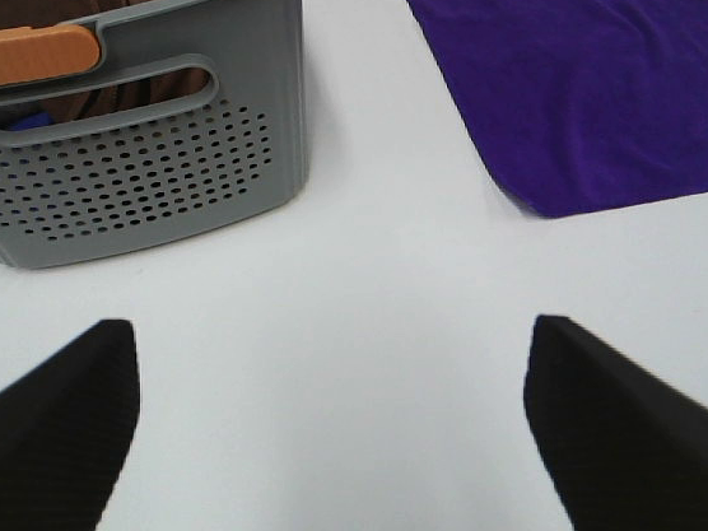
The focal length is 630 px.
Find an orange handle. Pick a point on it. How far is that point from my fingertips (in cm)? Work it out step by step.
Where the fingertips would meet: pixel (330, 362), depth ~ 12.1 cm
Orange handle: pixel (10, 56), depth ~ 28.4 cm
Forward = object depth - fingertip depth = 28.4 - 12.1 = 16.3 cm
Right of the fingertips ~ -14.3 cm
Down from the fingertips ~ -9.5 cm
Total distance = sqrt(forward**2 + right**2 + down**2) = sqrt(16.3**2 + (-14.3)**2 + (-9.5)**2) = 23.7 cm
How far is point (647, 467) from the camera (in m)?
0.08
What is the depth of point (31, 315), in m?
0.41
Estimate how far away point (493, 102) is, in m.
0.53
